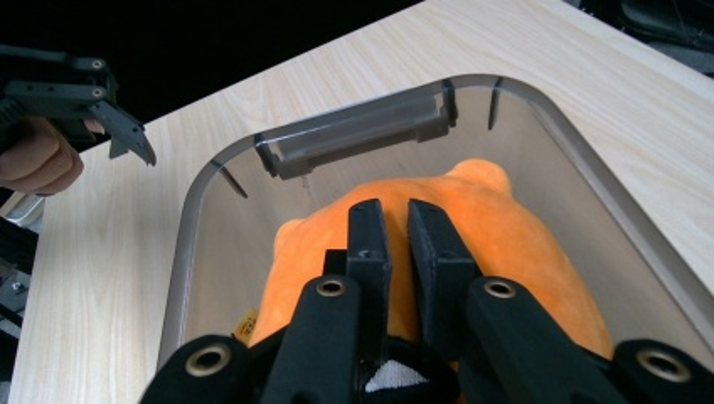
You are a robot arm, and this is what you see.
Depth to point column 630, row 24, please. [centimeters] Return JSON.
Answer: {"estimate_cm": 129.5}
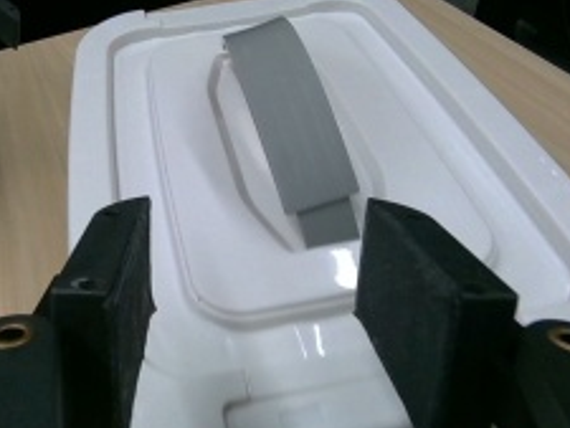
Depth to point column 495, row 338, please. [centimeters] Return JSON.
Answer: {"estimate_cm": 7.6}
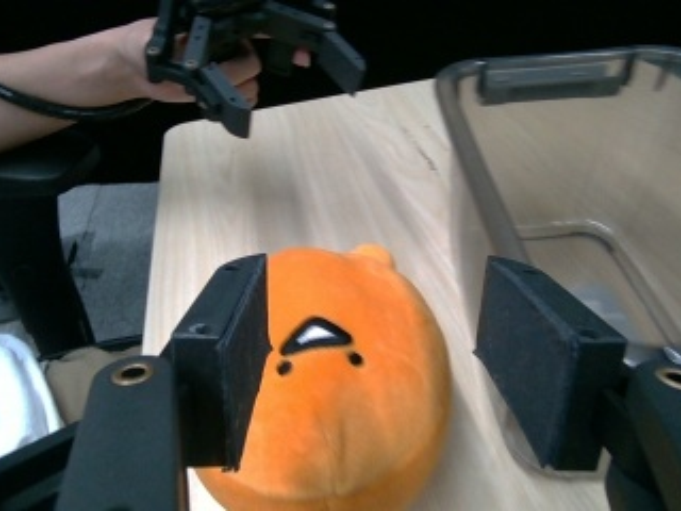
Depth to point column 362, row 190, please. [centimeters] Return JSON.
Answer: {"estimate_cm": 42.5}
